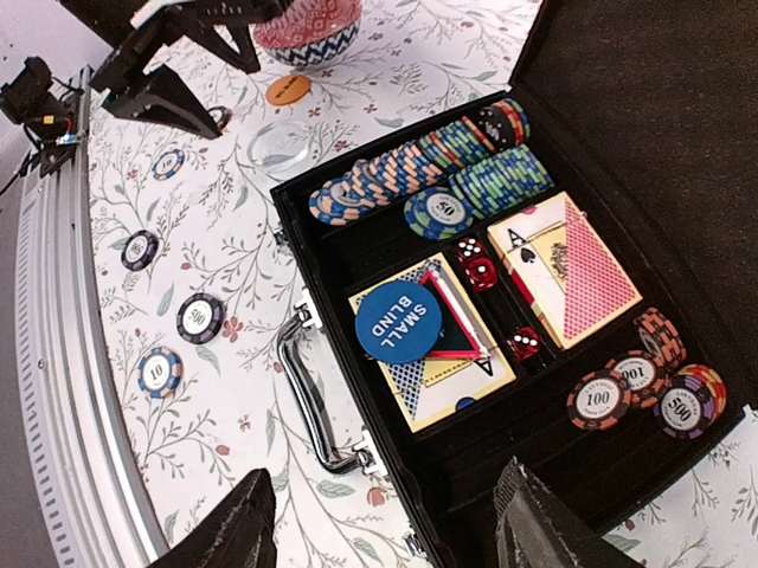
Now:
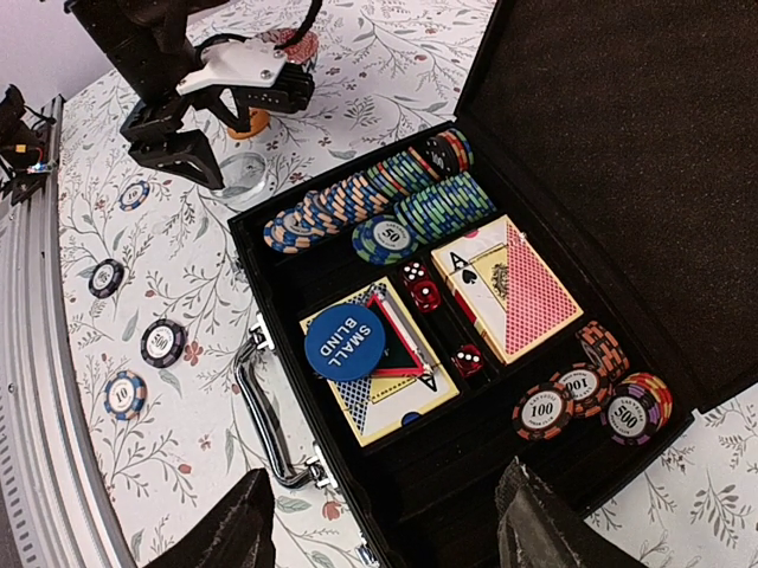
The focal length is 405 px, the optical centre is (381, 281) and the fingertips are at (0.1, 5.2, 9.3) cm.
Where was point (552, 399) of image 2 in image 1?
[608, 387]
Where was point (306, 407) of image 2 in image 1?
[356, 390]
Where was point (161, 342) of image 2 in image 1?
[199, 317]
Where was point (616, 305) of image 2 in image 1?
[675, 293]
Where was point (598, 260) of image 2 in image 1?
[658, 244]
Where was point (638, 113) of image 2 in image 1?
[706, 93]
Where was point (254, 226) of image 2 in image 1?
[298, 196]
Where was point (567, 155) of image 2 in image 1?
[629, 132]
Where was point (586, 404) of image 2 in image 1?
[643, 394]
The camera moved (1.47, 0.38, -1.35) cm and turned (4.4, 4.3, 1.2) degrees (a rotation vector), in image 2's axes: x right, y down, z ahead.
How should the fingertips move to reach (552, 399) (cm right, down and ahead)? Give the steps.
Same point in image 1: (608, 387)
Lens distortion: too large to triangulate
Depth by eye ≈ 21.7 cm
Right of the camera ≈ 10.1 cm
Down from the camera ≈ 6.9 cm
From the fingertips = (right, down, depth) - fingertips = (10.1, 6.9, 21.7) - (0.1, 5.2, 9.3) = (10.0, 1.7, 12.4) cm
Between the fingers? no
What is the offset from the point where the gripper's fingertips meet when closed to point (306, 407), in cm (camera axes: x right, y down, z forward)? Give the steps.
Same point in image 1: (356, 390)
Lens distortion: too large to triangulate
Depth by eye ≈ 22.2 cm
Right of the camera ≈ -4.3 cm
Down from the camera ≈ 7.2 cm
From the fingertips = (right, down, depth) - fingertips = (-4.3, 7.2, 22.2) - (0.1, 5.2, 9.3) = (-4.4, 2.0, 12.9) cm
Between the fingers? no
